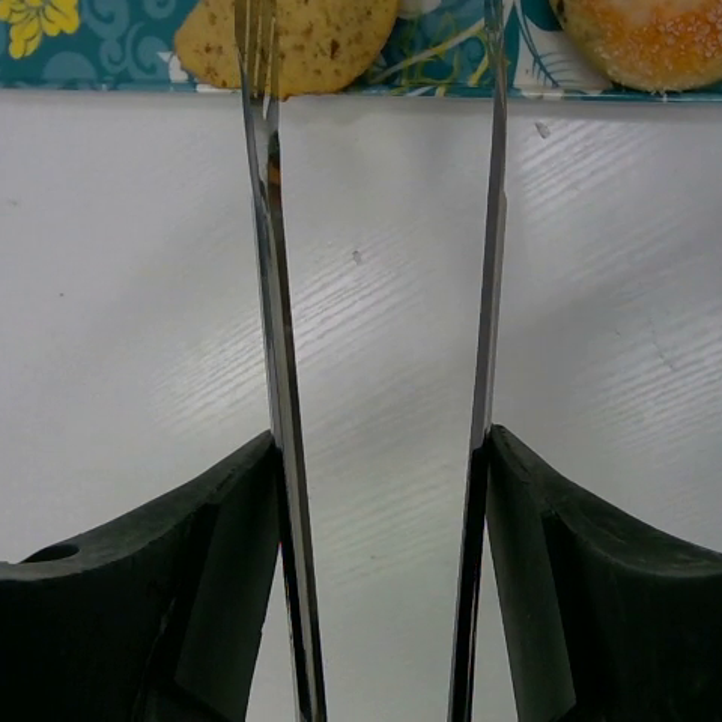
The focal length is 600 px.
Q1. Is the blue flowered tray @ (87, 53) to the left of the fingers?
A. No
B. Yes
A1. B

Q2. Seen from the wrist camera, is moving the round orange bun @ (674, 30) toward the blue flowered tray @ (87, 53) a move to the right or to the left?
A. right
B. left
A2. B

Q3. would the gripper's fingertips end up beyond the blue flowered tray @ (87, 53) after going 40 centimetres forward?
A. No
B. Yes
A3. B

